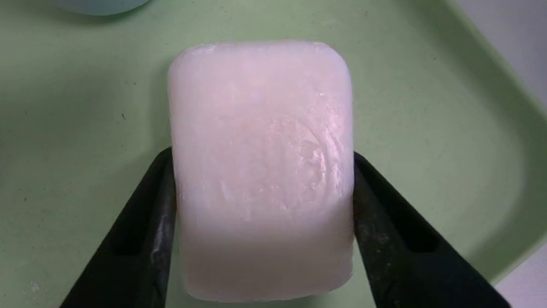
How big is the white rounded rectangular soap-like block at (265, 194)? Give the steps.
Physical size ≈ 8.6 cm
Opposite edges: (257, 42), (271, 299)
Apparent size = √((271 - 257)² + (299 - 42)²) = 257 px
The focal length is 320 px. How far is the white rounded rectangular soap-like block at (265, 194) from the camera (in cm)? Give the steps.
Depth = focal length · physical size / apparent size = 320 · 8.6 / 257 = 10.7 cm
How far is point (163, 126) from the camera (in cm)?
12.6
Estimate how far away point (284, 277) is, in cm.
10.7
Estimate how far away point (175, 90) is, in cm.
10.0
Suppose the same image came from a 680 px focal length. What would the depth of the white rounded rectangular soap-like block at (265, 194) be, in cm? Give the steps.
Depth = focal length · physical size / apparent size = 680 · 8.6 / 257 = 22.8 cm
